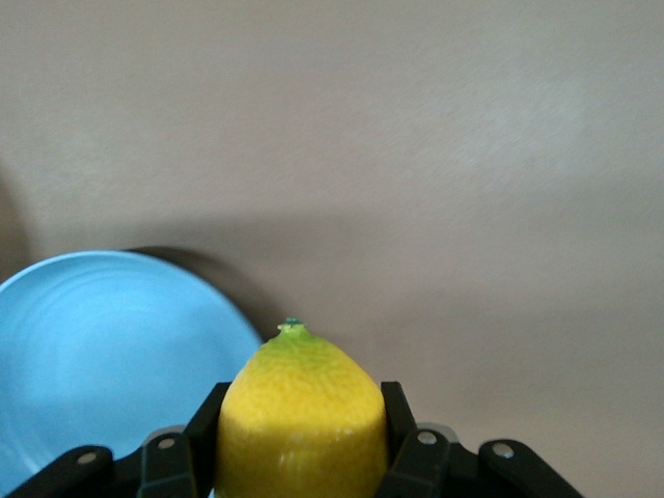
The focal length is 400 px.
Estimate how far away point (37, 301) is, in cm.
23.9
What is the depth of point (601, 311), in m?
0.245
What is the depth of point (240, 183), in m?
0.241
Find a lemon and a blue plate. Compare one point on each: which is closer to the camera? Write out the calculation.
Lemon: pixel (301, 435), depth ≈ 11.5 cm
Blue plate: pixel (118, 341), depth ≈ 25.0 cm
Comparison: 11.5 < 25.0
Closer: lemon
